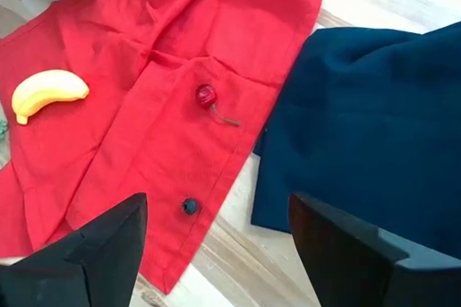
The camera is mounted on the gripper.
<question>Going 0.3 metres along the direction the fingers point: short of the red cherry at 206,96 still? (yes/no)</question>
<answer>no</answer>
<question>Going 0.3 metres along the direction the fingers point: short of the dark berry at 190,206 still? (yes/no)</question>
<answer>no</answer>
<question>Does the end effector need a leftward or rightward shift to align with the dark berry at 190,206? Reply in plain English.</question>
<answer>left</answer>
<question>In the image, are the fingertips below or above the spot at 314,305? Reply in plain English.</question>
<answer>The fingertips appear above the spot at 314,305 in the image.</answer>
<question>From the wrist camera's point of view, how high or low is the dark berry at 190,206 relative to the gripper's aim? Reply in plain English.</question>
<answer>Moving 0.086 metres down aligns it.</answer>
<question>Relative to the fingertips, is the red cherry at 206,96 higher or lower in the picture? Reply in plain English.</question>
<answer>In the picture, the red cherry at 206,96 appears higher than the fingertips.</answer>
